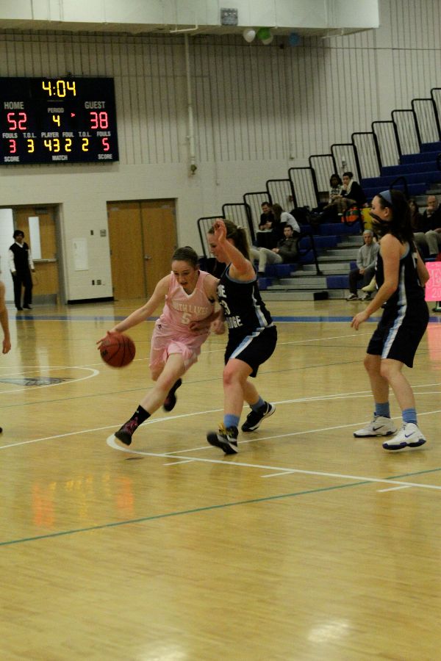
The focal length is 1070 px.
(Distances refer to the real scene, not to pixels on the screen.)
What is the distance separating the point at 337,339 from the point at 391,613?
9981 mm

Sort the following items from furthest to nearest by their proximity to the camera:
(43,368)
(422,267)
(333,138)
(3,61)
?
(333,138), (3,61), (43,368), (422,267)

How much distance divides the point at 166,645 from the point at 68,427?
15.4 feet

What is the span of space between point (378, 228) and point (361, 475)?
1562 millimetres

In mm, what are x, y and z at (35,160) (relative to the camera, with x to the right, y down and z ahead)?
(-4159, -3829, 24172)

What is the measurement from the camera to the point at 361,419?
25.0ft

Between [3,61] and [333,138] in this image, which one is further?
[333,138]

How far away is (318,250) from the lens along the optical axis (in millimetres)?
23953

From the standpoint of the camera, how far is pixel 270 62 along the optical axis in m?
27.4

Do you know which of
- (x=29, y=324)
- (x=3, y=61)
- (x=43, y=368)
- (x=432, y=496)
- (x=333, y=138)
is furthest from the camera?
(x=333, y=138)

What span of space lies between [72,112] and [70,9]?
100 inches

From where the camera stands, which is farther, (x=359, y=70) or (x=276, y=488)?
(x=359, y=70)

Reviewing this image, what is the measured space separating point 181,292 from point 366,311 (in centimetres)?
131

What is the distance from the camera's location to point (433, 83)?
29.8 metres

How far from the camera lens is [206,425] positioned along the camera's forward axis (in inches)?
303

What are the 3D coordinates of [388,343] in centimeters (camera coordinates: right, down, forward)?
(101, 8, 646)

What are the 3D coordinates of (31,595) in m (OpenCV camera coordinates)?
(-0.69, 0.97, 3.94)

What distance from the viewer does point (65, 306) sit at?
25141 mm

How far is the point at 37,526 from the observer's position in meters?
5.02

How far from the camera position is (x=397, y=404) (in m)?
8.16

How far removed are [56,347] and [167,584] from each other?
35.3ft

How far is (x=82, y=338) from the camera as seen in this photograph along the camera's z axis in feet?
51.8

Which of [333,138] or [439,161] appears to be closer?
[439,161]
